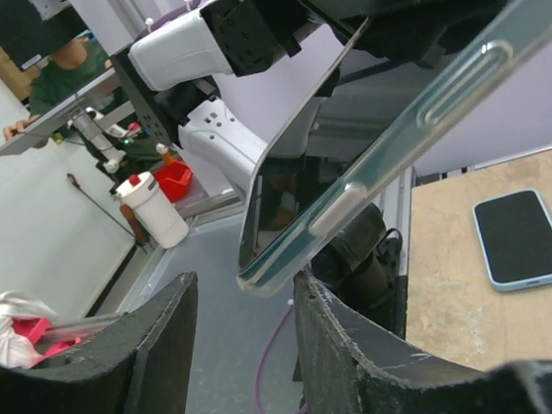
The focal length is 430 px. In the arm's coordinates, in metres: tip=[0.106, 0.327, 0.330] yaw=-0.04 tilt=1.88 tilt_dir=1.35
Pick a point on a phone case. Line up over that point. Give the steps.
Phone case: at (551, 7)
Where the gripper would land: below the picture
Gap right in the picture ≈ 0.094 m
Gap up in the picture ≈ -0.035 m (as if seen from straight overhead; perspective puts the point's pixel above the landing spot)
Picture right, in the arm's axes = (cos(yaw), sin(yaw)) = (cos(-0.04), sin(-0.04)) = (0.999, -0.040)
Picture up, in the arm's axes = (-sin(yaw), cos(yaw)) = (0.040, 0.999)
Move = gap right × picture right + gap up × picture up = 0.094 × (0.999, -0.040) + (-0.035) × (0.040, 0.999) = (0.093, -0.039) m
New position = tip + move = (0.106, 0.327) + (0.093, -0.039) = (0.199, 0.288) m
Distance to move = √(0.093² + (-0.039)²) = 0.101 m
Lined up already (within 0.02 m)? 0.101 ≥ 0.02, so no
